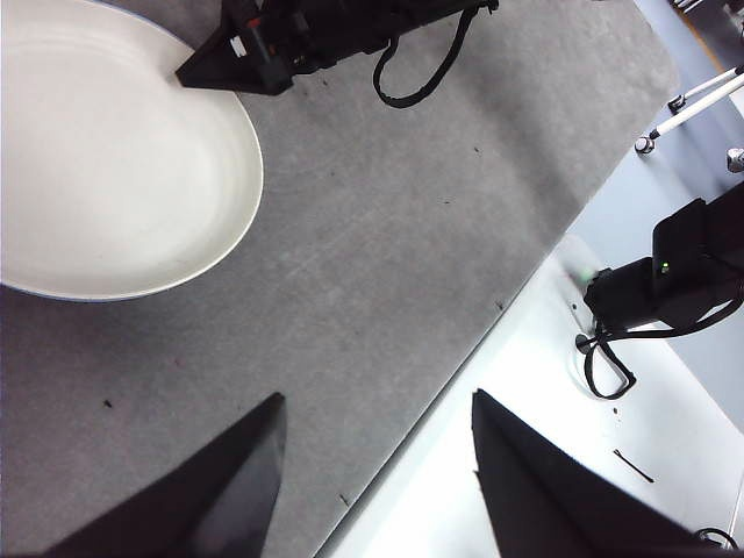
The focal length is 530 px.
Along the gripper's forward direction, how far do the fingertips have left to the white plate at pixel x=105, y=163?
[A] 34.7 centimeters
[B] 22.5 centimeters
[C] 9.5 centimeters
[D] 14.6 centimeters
[B] 22.5 centimeters
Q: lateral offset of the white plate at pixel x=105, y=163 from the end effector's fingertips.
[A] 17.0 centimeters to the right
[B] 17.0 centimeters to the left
[B] 17.0 centimeters to the left
